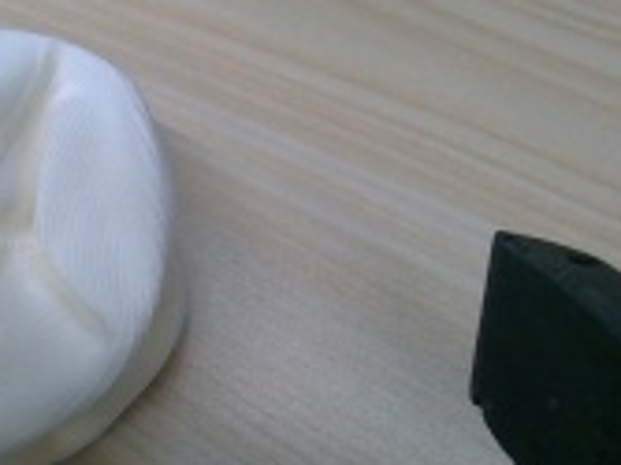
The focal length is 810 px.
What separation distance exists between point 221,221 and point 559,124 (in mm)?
72

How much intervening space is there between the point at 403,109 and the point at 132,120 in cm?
6.3

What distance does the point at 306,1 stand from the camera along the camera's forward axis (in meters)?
0.190

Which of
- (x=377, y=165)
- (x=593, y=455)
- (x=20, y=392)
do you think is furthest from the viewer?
(x=377, y=165)

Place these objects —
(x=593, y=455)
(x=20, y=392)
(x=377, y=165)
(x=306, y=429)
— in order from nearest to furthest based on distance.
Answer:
1. (x=593, y=455)
2. (x=20, y=392)
3. (x=306, y=429)
4. (x=377, y=165)

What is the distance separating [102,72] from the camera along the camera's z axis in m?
0.140

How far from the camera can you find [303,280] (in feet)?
0.488

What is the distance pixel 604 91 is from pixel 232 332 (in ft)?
0.313

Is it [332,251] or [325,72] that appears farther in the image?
[325,72]

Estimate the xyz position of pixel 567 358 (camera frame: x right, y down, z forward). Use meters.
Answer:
(0.025, 0.012, 0.087)

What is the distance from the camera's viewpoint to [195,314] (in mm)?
143

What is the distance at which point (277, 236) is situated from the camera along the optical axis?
0.153 m

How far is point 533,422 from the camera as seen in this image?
9.3cm

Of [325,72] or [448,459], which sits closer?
[448,459]

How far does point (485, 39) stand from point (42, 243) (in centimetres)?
11.1

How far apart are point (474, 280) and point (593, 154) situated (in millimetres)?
40

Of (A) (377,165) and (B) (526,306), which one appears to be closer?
(B) (526,306)

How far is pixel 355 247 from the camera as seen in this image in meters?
0.154

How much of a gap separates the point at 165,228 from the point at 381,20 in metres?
0.089

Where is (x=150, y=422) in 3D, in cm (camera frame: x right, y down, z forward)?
(-2.6, 3.1, 13.1)

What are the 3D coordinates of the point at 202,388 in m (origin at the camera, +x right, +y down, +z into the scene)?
(-0.018, 0.026, 0.135)

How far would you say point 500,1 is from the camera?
0.195 metres

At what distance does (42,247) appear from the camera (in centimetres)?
12.4
